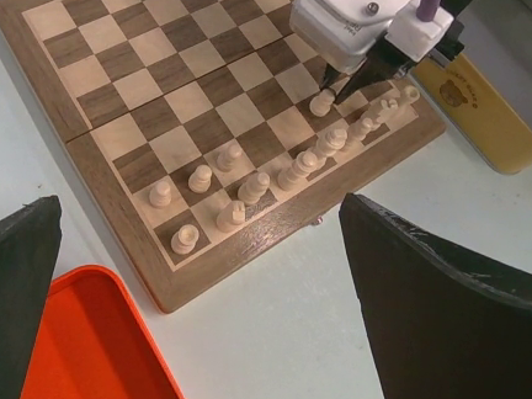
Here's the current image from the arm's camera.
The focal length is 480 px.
Which of the red tray near (100, 381) or the board near (160, 54) is nearest the gripper's fingertips?
=> red tray
From the wrist camera view, how far is the pale pawn near (254, 187) from the fingertips? Use meters. Leave out the unit.
=> 0.185
